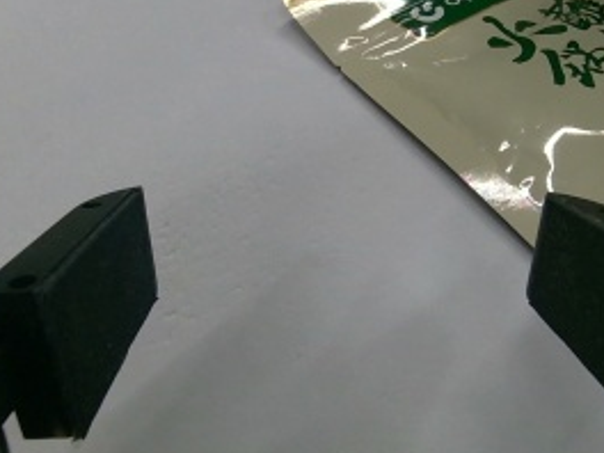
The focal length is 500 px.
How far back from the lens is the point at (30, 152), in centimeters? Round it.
Maybe 17 cm.

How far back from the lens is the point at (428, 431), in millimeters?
It's roughly 113 mm from the lens.

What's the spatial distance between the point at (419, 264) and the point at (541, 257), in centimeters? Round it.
Best guess: 4 cm.

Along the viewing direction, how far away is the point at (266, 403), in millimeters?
Approximately 119 mm.

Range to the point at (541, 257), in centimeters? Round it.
Looks like 10 cm.

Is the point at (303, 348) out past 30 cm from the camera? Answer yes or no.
No

